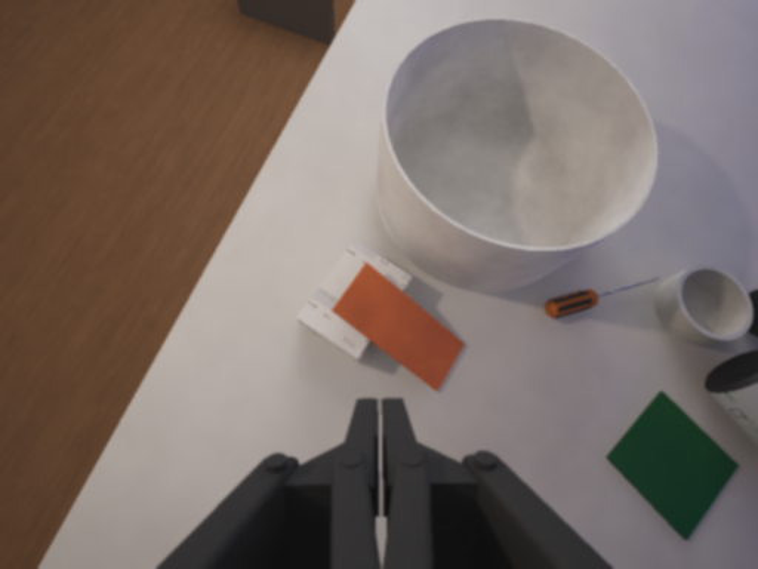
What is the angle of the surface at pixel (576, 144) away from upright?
About 2°.

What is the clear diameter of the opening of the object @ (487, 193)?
About 0.231 m.

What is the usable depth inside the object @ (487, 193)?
About 0.116 m.

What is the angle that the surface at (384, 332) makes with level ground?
About 22°.

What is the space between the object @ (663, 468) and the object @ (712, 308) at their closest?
About 0.061 m.

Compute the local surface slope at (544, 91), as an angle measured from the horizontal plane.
About 88°.

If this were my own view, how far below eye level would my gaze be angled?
About 71°.

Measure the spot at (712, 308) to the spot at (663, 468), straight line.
About 0.181 m.

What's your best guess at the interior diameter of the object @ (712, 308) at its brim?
About 0.068 m.

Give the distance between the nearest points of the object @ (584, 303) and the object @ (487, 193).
About 0.023 m.

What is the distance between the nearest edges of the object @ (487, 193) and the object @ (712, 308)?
About 0.099 m.

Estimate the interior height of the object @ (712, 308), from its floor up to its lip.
About 0.031 m.

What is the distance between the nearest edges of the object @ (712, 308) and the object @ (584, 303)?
About 0.007 m.

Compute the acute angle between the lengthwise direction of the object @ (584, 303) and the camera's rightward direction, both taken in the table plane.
About 16°.

